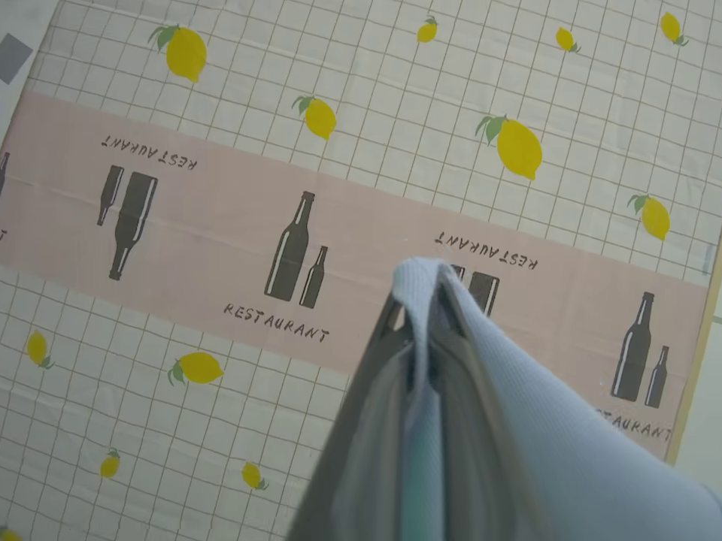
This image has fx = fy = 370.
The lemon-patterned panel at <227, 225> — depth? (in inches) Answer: 24.5 in
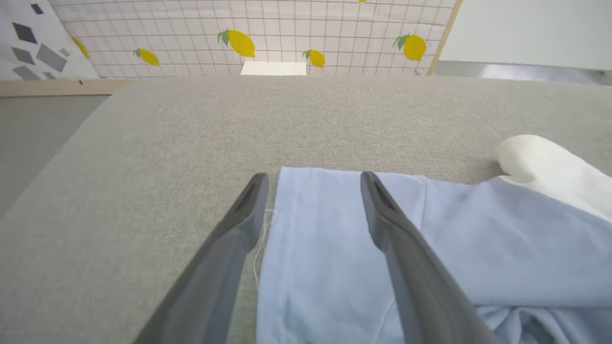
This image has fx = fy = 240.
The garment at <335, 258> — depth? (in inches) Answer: 6.6 in
